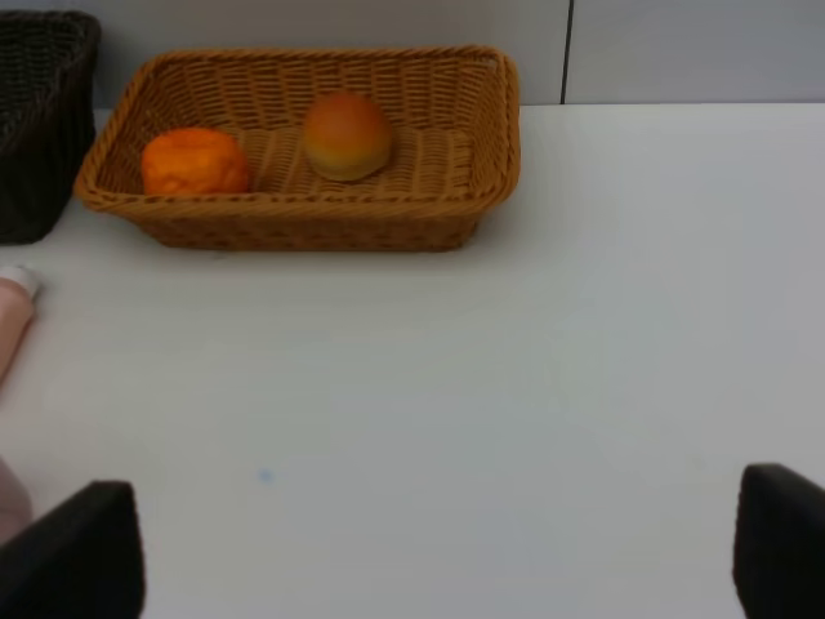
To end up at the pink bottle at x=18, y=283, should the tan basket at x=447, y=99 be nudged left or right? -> Left.
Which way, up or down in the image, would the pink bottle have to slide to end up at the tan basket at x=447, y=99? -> Up.
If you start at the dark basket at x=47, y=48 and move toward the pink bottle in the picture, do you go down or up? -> Down.
